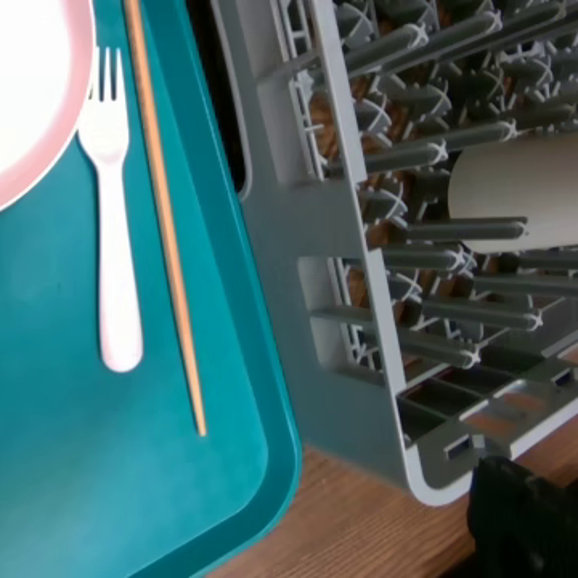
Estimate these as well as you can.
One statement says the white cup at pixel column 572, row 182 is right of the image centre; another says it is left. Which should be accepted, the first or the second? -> the first
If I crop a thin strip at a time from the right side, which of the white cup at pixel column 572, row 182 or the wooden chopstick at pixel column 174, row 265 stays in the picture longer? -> the wooden chopstick
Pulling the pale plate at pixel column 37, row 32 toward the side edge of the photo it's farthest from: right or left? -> right
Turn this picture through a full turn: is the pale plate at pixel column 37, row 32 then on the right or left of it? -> left
